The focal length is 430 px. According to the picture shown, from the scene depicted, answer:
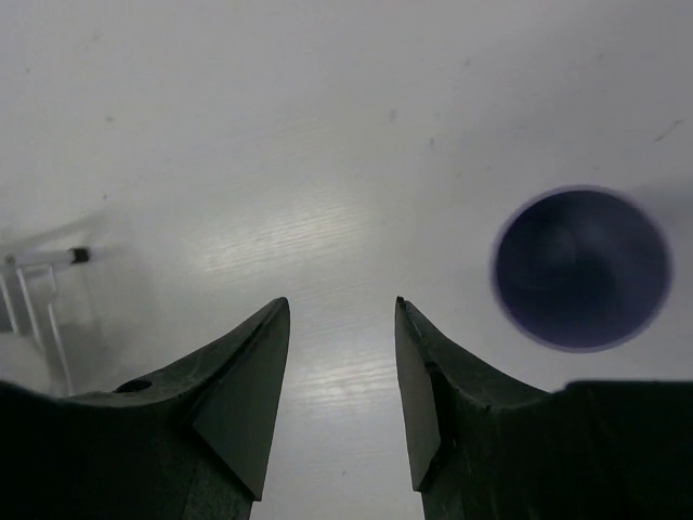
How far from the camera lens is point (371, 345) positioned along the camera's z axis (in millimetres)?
330

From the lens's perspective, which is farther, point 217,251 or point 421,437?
point 217,251

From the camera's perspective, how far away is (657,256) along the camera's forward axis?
199 millimetres

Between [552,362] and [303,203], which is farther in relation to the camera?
[303,203]

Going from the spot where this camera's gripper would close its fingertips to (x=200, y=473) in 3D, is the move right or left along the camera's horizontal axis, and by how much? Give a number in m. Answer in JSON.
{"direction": "left", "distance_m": 0.020}

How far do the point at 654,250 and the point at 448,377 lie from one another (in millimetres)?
176

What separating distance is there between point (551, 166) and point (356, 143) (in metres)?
0.140

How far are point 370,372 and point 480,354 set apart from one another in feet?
0.276

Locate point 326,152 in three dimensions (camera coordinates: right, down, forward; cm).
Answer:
(-2.2, -8.1, 32.8)

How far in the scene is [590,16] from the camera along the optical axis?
27.9cm

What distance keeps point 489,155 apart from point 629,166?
9.0cm

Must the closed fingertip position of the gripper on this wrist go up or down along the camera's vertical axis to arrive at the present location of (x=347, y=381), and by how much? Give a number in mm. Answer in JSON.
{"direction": "down", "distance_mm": 80}

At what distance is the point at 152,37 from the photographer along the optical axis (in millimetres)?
357

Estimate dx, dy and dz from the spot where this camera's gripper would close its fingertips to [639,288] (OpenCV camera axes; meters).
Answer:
(0.150, -0.003, 0.065)

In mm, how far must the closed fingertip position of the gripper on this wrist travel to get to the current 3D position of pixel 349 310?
185

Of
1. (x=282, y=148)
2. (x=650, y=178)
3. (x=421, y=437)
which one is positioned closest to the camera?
(x=421, y=437)

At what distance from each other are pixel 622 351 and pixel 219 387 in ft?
0.978

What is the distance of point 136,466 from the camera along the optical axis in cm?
5.5

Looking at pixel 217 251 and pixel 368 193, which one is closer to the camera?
pixel 368 193

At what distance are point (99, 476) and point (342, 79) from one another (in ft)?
1.041

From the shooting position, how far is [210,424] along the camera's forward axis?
73 mm

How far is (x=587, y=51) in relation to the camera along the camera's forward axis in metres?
0.281

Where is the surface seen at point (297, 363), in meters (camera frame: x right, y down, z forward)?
(-0.047, 0.086, 0.347)

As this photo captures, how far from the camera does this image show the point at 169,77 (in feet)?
1.168

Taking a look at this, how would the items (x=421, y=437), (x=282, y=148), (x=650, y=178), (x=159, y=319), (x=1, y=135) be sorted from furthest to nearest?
(x=1, y=135) > (x=159, y=319) > (x=282, y=148) > (x=650, y=178) > (x=421, y=437)

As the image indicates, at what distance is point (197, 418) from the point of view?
2.64 inches

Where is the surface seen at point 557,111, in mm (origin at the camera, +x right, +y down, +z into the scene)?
(138, -100, 287)
